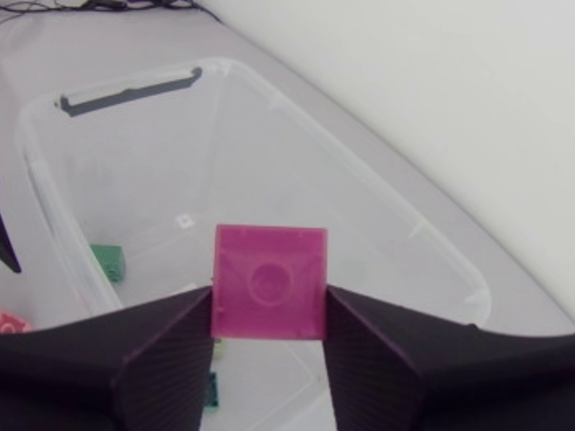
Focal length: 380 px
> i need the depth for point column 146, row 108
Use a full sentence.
In this image, the depth of point column 146, row 108 is roughly 27.7 centimeters.
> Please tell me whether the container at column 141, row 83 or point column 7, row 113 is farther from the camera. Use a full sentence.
Depth comparison of the container at column 141, row 83 and point column 7, row 113: the farther is point column 7, row 113.
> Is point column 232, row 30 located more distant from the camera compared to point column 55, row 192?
Yes
